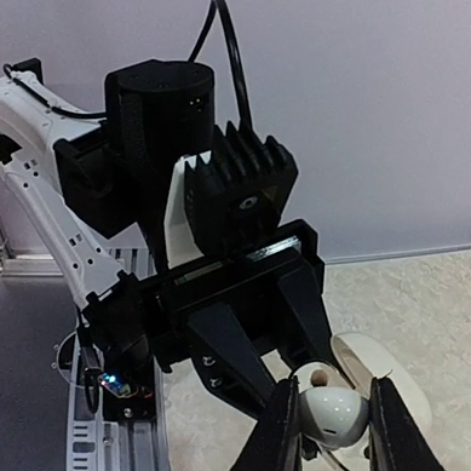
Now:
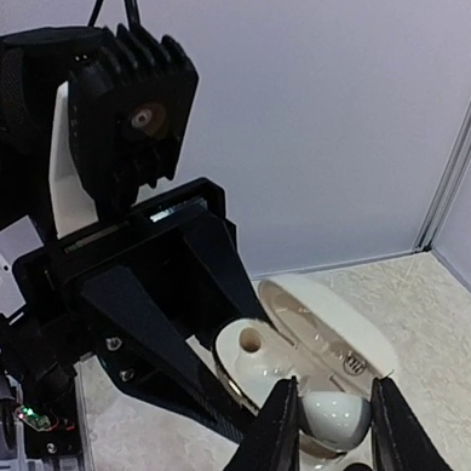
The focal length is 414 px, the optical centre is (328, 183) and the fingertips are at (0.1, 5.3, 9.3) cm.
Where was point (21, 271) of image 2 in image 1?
[136, 296]
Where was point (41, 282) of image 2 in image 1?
[153, 305]
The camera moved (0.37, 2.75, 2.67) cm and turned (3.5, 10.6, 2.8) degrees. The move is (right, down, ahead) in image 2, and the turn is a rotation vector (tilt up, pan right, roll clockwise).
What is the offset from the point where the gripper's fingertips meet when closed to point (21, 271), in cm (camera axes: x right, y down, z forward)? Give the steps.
Same point in image 1: (136, 296)
Lens distortion: too large to triangulate
Depth by eye ≈ 12.2 cm
Right of the camera ≈ -11.5 cm
Down from the camera ≈ 3.3 cm
Offset = (right, down, depth) − fingertips = (-11.5, 3.3, 12.2) − (0.1, 5.3, 9.3) = (-11.6, -2.0, 2.9) cm
Between the fingers? no
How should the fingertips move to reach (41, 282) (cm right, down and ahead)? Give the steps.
Same point in image 1: (153, 305)
Lens distortion: too large to triangulate
Depth by eye ≈ 12.8 cm
Right of the camera ≈ -10.9 cm
Down from the camera ≈ 3.8 cm
Offset = (right, down, depth) − fingertips = (-10.9, 3.8, 12.8) − (0.1, 5.3, 9.3) = (-11.0, -1.5, 3.5) cm
Between the fingers? no
